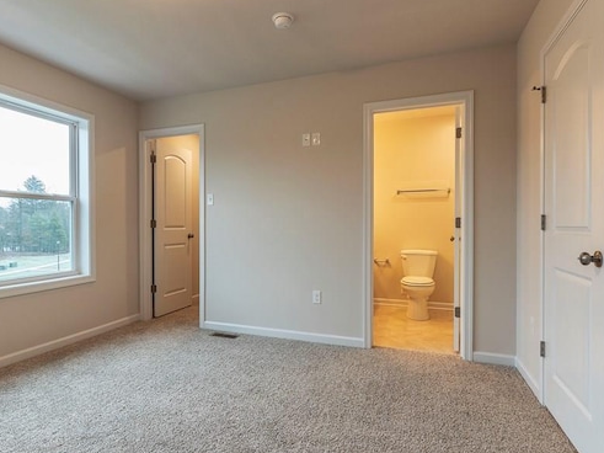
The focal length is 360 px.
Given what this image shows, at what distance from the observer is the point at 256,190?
3.44 metres

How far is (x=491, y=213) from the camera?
9.30ft

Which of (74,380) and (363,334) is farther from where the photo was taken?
(363,334)

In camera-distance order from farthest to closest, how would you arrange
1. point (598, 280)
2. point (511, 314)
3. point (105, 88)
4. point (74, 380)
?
point (105, 88) → point (511, 314) → point (74, 380) → point (598, 280)

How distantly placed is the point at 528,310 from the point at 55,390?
3072 mm

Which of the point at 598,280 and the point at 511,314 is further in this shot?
the point at 511,314

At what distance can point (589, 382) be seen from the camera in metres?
1.61

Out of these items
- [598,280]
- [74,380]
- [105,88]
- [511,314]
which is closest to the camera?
[598,280]

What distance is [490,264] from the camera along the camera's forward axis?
284cm

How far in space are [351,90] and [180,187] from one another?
234 cm

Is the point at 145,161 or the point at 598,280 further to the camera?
the point at 145,161

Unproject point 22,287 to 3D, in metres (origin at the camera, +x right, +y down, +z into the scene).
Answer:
(-2.18, 0.47, 2.65)

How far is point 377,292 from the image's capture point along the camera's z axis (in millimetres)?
4844

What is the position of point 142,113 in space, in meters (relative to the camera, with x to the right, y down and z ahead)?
(-1.75, -1.23, 3.86)

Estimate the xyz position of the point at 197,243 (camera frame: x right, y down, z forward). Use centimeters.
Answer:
(-141, 22, 475)

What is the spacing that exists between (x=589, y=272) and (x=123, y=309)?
3768mm

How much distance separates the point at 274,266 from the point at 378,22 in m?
2.09

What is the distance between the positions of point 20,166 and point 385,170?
3889 mm

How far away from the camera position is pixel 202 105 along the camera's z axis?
360 cm

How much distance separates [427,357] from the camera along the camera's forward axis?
2.91m

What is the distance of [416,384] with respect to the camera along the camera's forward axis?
7.85ft

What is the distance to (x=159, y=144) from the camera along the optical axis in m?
3.99

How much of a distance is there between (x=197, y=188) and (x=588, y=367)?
165 inches
